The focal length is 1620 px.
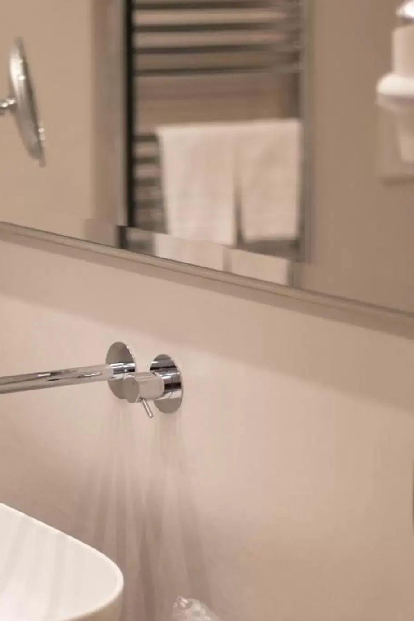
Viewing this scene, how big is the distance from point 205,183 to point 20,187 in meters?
0.44

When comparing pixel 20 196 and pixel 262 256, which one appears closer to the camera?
pixel 262 256

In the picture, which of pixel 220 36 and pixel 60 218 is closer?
pixel 220 36

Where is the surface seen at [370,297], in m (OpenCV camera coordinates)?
(0.16, -0.01, 1.56)

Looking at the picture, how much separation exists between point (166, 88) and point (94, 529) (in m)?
0.58

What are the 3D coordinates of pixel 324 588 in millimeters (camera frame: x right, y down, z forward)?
(121, 288, 1679)

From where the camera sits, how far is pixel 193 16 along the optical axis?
5.89ft

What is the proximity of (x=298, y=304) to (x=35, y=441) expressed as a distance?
632 mm

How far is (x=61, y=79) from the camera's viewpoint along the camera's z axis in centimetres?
207

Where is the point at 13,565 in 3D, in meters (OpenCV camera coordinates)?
(-0.24, 0.31, 1.98)

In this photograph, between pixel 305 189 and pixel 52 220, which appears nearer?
pixel 305 189

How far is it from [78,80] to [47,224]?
0.20 m

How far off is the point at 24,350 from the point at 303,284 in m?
0.67

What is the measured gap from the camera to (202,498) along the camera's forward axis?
73.2 inches

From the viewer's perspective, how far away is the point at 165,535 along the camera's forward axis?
1929 millimetres

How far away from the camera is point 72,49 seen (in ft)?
6.68

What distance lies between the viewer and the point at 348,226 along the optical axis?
159 centimetres

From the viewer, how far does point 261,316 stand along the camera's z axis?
173cm

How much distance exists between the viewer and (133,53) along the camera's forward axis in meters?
1.92

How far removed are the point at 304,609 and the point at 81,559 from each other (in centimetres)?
30

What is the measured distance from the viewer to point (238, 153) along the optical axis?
174 cm
